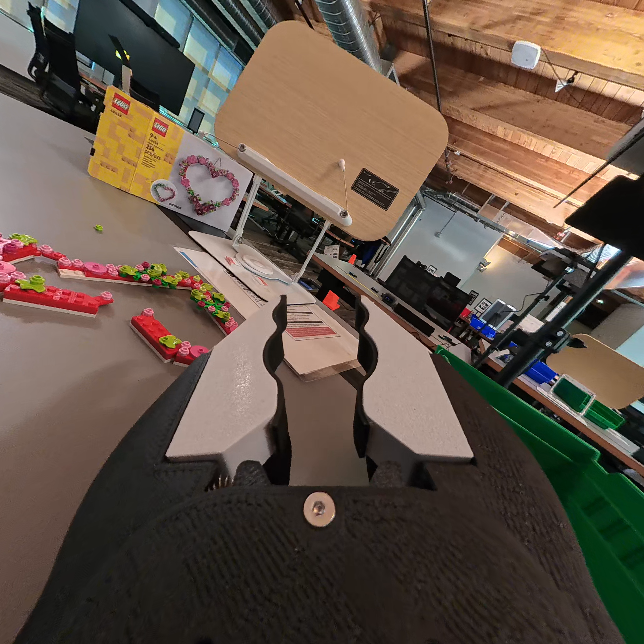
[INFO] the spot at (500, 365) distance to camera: 1339mm.
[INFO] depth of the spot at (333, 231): 4603mm.
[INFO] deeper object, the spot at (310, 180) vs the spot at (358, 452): The spot at (310, 180).
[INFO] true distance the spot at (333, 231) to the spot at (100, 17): 4607mm.
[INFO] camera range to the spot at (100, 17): 3994mm.
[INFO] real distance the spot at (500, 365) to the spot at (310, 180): 1349mm.
